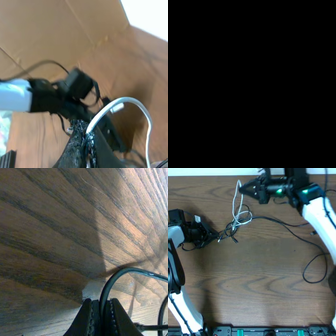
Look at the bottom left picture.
Not the pixel distance, the real one: how far is the surface at (145, 223) from the surface at (55, 311), in mm? Answer in a sentence.
The 3D distance between the surface at (145, 223) and the surface at (55, 311) comes to 85 mm.
Of the surface at (158, 211) and the surface at (21, 284), which is a longer way from the camera? Answer in a sentence.
Comparing the surface at (158, 211) with the surface at (21, 284), the object at greater depth is the surface at (158, 211).
How do the surface at (36, 319) and the surface at (145, 223) compare, which is closer to the camera? Answer in a sentence.
Of the two, the surface at (36, 319) and the surface at (145, 223), the one nearest the camera is the surface at (36, 319).
